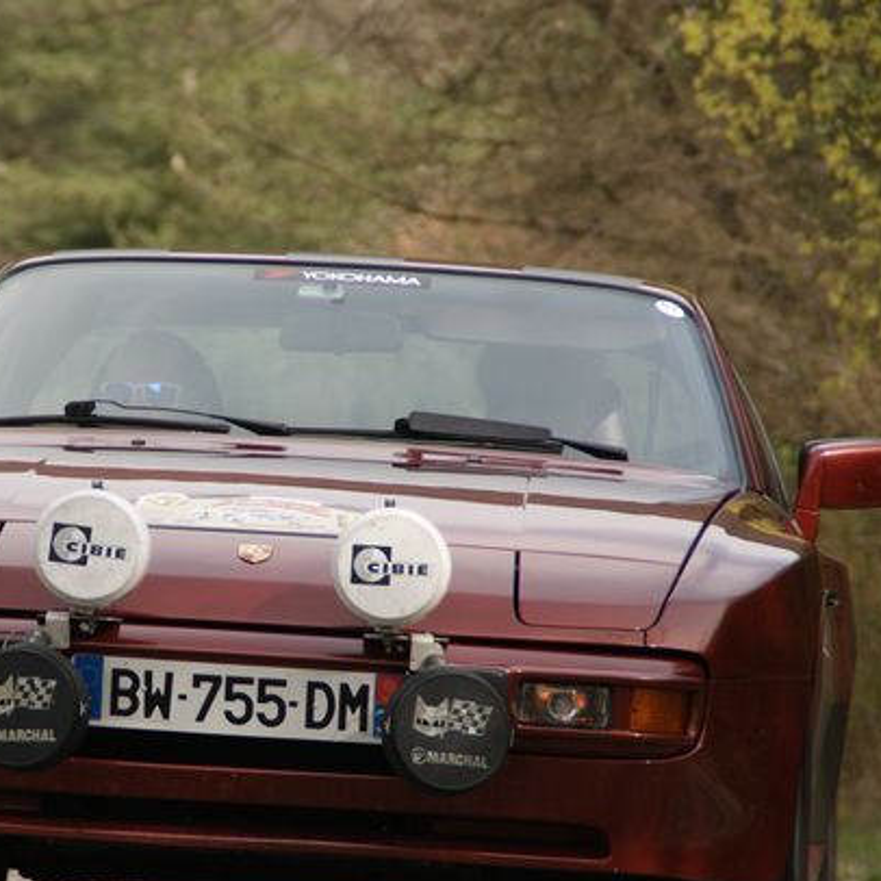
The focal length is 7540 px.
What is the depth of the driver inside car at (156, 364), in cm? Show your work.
Edge pixels: (95, 381), (219, 390)
True size ≈ 28.0 cm
Size in pixels = √((219 − 95)² + (390 − 381)²) = 124 px
Depth = focal length × true size ÷ size in pixels = 7540 × 28.0 ÷ 124 = 1702.6 cm
